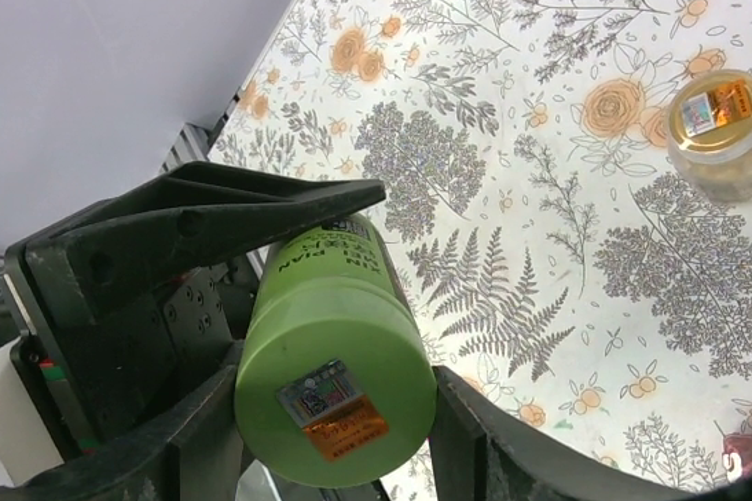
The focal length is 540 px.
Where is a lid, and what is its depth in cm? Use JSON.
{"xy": [721, 114], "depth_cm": 24.2}
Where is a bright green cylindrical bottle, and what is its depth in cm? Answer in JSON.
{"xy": [336, 380], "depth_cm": 12.4}
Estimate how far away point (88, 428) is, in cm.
14.5
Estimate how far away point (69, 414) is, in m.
0.14
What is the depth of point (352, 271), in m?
0.15
